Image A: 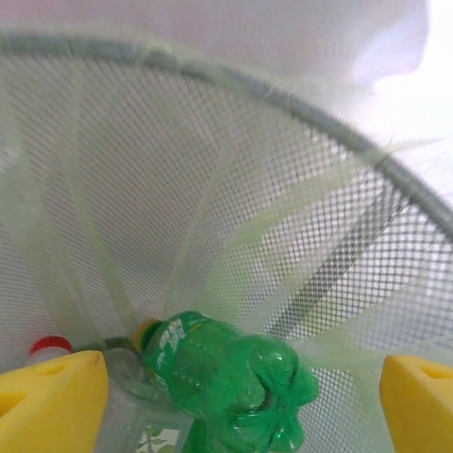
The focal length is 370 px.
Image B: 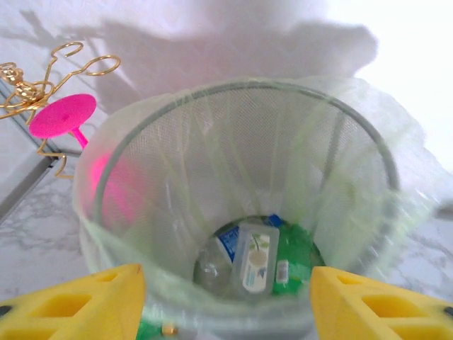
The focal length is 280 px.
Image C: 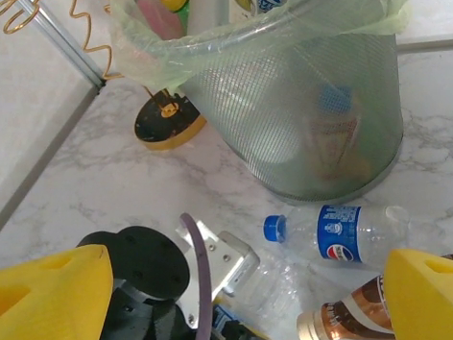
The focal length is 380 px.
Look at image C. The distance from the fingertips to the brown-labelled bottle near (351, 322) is 11.7 inches.
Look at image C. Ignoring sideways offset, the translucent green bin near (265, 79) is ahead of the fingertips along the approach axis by 8.5 inches.
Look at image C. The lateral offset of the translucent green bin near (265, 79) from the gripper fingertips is 0.5 inches right.
